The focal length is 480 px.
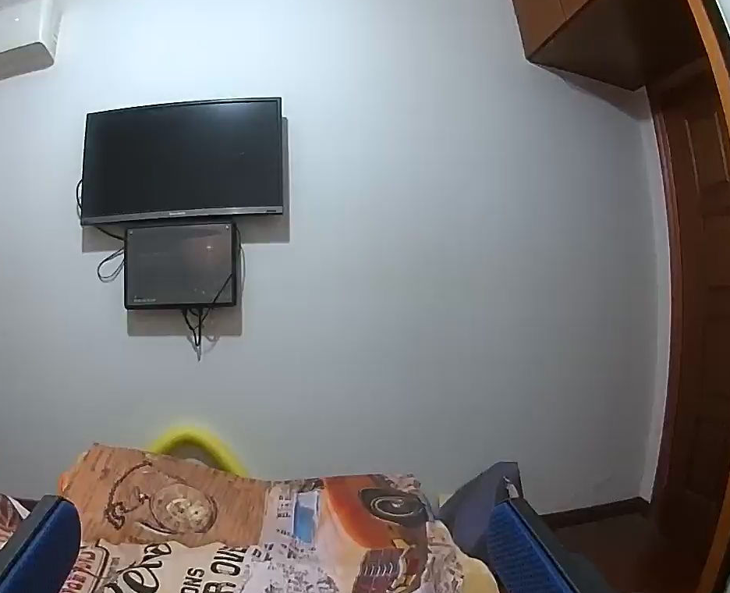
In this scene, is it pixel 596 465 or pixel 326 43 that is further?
pixel 596 465

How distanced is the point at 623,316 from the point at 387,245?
44.00 inches

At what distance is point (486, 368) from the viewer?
1.791 m

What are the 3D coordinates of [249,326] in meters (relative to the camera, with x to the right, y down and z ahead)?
(-0.400, 0.101, 1.634)

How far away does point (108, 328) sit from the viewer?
5.053 feet

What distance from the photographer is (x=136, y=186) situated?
4.942ft

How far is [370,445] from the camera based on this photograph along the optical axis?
1.699 meters

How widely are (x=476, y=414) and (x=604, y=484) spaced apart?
80.5cm

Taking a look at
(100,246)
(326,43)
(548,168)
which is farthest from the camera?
(548,168)

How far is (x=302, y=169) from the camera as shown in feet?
5.544

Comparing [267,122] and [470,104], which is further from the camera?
[470,104]

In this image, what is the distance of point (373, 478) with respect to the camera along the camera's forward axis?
1.008 meters

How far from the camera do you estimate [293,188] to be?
1.680 meters

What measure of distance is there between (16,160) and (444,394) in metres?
1.903

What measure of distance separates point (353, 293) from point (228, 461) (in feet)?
2.442

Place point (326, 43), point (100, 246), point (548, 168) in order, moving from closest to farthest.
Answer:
point (100, 246)
point (326, 43)
point (548, 168)

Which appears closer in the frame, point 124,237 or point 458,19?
point 124,237

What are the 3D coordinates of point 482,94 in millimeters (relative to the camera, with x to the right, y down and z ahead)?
(506, -839, 1837)

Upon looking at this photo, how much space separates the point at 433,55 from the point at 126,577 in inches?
78.30

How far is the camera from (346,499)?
932 millimetres

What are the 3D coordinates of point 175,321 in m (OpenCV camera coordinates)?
(-0.655, 0.076, 1.588)

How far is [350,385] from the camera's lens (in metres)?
1.691

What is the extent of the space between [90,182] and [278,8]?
1.019m
